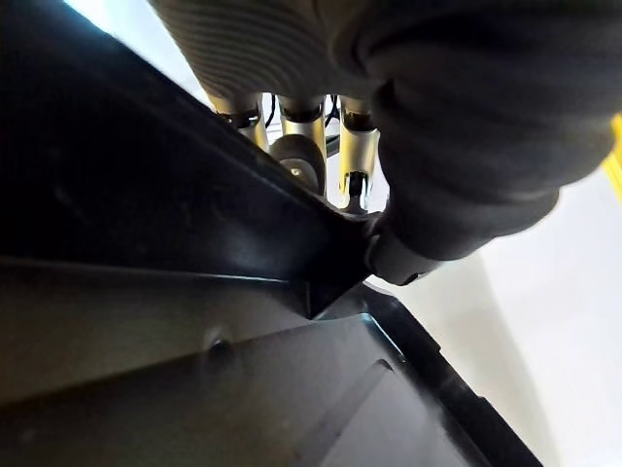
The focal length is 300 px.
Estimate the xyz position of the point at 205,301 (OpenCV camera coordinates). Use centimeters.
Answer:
(-2.9, 1.3, 7.8)

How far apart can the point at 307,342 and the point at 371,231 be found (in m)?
0.044

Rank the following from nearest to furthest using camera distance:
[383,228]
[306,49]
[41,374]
[41,374] → [306,49] → [383,228]

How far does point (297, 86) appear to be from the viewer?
0.269ft

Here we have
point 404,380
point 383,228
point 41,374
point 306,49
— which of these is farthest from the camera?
point 404,380

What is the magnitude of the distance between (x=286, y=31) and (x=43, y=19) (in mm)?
42

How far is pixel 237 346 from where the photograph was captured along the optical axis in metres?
0.077

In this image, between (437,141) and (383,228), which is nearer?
(437,141)

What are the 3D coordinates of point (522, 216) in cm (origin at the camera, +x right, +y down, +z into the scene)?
(4.7, -0.8, 7.0)

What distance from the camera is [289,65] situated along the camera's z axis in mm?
74

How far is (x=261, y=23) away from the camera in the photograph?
64mm

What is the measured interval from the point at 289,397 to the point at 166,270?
0.044 meters

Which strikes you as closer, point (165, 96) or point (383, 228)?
point (165, 96)

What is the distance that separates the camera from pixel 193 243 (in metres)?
0.074

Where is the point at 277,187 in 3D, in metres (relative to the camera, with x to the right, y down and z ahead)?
(-0.010, -0.016, 0.077)

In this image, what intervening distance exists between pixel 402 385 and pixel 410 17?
0.466 feet

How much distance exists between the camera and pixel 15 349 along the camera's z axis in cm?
4.3

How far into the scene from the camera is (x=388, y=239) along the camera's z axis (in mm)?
94

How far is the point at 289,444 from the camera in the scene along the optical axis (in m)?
0.070

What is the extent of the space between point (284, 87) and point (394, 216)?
0.047 metres

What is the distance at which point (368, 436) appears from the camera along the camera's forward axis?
94 millimetres

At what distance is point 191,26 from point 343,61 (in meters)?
0.036

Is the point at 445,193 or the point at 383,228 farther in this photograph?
the point at 383,228
